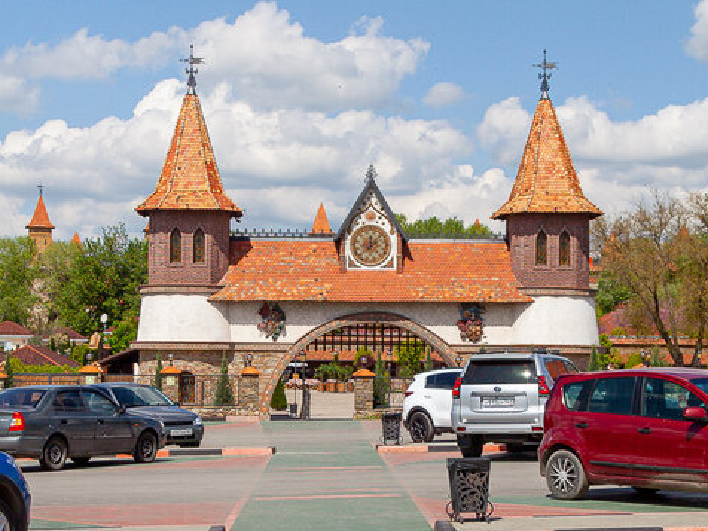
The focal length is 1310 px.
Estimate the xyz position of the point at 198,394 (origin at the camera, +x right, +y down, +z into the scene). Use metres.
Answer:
(-6.15, 5.13, 52.55)

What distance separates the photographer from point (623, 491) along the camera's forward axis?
17.7 metres

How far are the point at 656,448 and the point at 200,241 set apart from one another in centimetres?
3912

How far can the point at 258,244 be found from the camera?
55168 mm

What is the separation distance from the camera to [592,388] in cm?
1666

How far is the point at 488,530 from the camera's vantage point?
43.2 ft

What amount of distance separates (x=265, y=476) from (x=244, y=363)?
2998cm

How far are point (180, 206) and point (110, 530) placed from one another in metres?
39.5

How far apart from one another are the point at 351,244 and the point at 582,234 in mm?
9489

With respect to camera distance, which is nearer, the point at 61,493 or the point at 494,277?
the point at 61,493

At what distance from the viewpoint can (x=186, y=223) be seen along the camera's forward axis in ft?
175

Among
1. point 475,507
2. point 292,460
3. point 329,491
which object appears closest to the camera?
point 475,507

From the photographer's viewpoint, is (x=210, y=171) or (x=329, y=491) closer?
(x=329, y=491)

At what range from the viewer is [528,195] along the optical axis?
53.9m

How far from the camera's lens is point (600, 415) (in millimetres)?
16366

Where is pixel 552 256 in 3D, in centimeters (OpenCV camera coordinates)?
(812, -36, 5347)

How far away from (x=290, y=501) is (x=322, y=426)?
25.9 m

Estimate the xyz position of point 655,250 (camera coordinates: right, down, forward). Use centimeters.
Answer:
(1598, -79, 6924)

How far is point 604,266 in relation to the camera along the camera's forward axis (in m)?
73.5

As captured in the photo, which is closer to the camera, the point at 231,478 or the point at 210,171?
the point at 231,478

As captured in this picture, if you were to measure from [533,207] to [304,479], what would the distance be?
108ft

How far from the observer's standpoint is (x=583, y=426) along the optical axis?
16.5 meters

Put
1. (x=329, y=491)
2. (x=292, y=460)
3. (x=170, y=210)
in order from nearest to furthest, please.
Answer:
(x=329, y=491)
(x=292, y=460)
(x=170, y=210)
